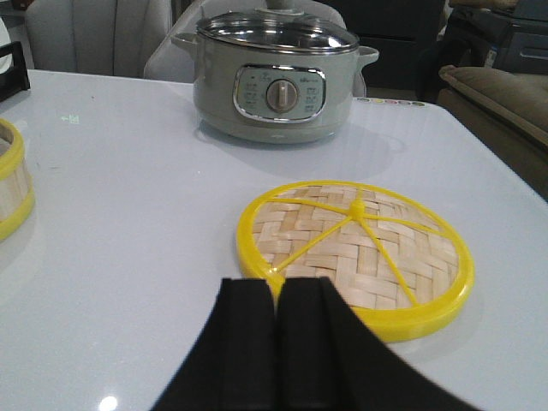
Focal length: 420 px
- Find the depth of the surface at (x=200, y=293). Round it.
- 35 cm
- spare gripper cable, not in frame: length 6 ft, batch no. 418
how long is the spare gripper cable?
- 6 ft
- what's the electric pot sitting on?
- The electric pot is on the white table.
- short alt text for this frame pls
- Wrist view of a white tabletop with kitchen items
- Tell me which of the surface at (x=31, y=160) and the surface at (x=46, y=327) sits nearer to the lens.
- The surface at (x=46, y=327)
- What's the distance to the woven lid seen at (x=355, y=250) from the camera position? Round it.
- 36 cm
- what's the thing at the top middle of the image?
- Grey electric cooking pot with a control dial
